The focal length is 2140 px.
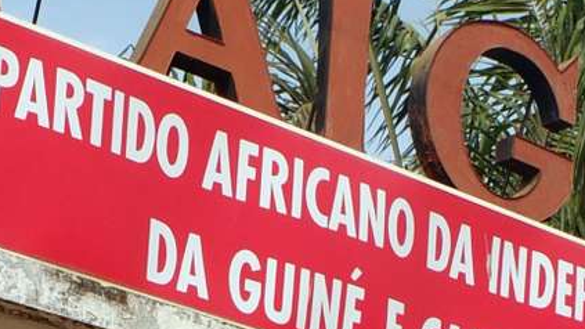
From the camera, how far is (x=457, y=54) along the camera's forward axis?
10.3 metres

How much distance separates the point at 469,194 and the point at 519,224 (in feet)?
0.84

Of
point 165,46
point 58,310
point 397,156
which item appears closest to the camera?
point 58,310

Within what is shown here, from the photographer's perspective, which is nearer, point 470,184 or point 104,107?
point 104,107

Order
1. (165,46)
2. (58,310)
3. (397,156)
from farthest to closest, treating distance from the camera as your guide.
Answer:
1. (397,156)
2. (165,46)
3. (58,310)

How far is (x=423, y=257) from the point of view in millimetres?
8981

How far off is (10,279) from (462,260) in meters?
2.35

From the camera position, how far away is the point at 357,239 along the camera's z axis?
8749mm

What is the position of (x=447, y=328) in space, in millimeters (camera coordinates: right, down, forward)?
(643, 681, 8912)

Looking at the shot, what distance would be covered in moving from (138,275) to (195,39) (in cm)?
159

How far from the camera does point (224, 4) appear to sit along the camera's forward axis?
949cm

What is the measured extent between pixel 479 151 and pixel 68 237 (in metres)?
11.5

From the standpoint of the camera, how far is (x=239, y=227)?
329 inches

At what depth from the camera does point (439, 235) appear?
908 centimetres

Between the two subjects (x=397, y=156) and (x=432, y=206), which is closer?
(x=432, y=206)

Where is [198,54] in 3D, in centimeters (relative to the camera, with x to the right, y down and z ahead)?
(-40, -47, 920)

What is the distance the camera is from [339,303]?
8560 mm

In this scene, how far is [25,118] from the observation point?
25.6ft

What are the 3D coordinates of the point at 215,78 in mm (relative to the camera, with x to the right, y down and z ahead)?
(-333, -372, 9206)

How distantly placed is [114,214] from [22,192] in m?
0.41

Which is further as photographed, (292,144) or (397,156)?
(397,156)

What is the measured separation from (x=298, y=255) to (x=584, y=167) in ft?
29.9

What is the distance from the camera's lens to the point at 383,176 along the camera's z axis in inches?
353
